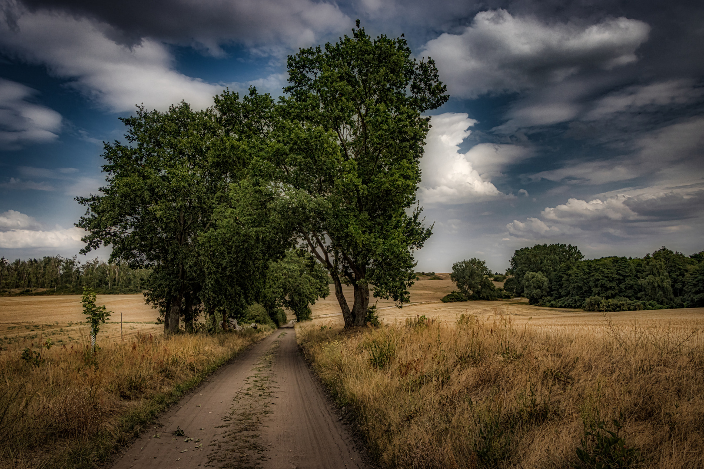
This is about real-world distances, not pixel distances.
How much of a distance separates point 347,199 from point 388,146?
332cm

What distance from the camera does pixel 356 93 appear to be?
53.4 ft

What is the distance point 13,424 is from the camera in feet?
16.8

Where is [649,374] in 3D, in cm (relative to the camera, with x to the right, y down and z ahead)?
(509, 240, 553)

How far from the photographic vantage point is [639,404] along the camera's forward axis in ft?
15.6

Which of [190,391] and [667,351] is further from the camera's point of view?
[190,391]

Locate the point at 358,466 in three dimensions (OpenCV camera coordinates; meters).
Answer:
(0.10, 3.48, 4.86)

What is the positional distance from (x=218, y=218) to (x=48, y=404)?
11.9 metres

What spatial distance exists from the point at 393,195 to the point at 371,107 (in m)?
4.10

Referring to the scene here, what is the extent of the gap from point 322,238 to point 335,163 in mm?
4481

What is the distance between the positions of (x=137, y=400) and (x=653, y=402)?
1002 cm

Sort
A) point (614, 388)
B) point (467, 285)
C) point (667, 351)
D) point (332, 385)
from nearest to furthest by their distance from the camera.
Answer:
1. point (614, 388)
2. point (667, 351)
3. point (332, 385)
4. point (467, 285)

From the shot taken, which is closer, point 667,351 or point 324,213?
point 667,351

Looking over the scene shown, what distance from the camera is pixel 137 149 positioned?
67.1ft

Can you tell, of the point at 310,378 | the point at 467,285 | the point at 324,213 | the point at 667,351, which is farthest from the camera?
the point at 467,285

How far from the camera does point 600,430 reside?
4250 millimetres

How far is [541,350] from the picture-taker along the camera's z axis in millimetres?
7406

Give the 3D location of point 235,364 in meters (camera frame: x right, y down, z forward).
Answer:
(-5.32, 5.94, 14.84)

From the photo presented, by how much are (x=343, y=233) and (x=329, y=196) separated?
2.24 meters

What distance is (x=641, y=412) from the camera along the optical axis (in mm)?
4637

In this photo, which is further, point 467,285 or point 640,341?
point 467,285

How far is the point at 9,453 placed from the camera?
458 cm

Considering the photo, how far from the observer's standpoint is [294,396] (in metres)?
8.82
